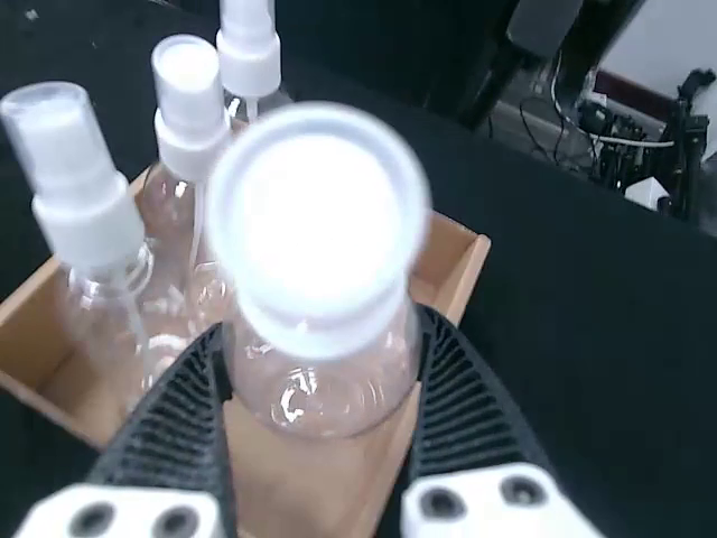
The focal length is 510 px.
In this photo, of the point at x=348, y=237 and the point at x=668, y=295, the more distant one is the point at x=668, y=295.
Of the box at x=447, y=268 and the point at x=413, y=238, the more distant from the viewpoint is the box at x=447, y=268.
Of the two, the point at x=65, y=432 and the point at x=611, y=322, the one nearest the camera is the point at x=65, y=432.
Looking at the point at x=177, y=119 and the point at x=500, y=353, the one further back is the point at x=500, y=353.
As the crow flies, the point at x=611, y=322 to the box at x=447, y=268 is 10.1 cm.
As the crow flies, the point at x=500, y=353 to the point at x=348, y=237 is 20.8 cm.
